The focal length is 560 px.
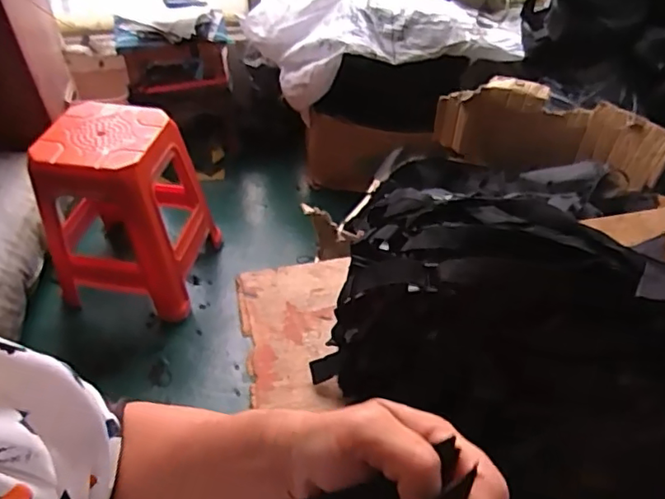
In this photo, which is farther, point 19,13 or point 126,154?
point 19,13

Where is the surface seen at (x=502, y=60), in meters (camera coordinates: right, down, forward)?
(0.477, -0.530, 1.585)

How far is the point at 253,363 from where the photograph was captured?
23.70 inches

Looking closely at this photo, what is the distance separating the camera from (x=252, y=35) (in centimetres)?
176.4

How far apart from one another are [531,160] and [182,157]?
853 mm

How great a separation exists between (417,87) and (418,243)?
1217 mm

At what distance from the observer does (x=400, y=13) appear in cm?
154.6

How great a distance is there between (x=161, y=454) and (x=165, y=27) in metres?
1.62

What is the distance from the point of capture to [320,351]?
0.61m

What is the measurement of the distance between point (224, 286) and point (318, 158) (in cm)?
50.1

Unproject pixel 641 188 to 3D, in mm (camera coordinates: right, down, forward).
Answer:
(640, -125, 1152)

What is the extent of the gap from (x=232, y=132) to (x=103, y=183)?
0.80 metres

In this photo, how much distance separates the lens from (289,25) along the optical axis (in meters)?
1.74

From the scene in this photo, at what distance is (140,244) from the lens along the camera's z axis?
1.38 meters

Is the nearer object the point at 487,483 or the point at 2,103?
the point at 487,483

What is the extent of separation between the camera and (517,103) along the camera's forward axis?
4.191ft

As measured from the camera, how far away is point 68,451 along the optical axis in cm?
29.7

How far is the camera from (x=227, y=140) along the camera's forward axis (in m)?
2.00

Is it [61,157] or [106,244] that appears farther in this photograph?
[106,244]

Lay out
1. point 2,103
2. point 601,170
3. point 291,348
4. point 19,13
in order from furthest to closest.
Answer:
point 19,13
point 2,103
point 601,170
point 291,348

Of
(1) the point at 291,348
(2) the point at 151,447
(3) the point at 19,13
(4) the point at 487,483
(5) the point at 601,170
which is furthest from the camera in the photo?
(3) the point at 19,13

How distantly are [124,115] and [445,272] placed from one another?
3.627 ft

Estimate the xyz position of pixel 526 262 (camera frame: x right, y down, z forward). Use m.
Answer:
(0.159, 0.011, 0.458)
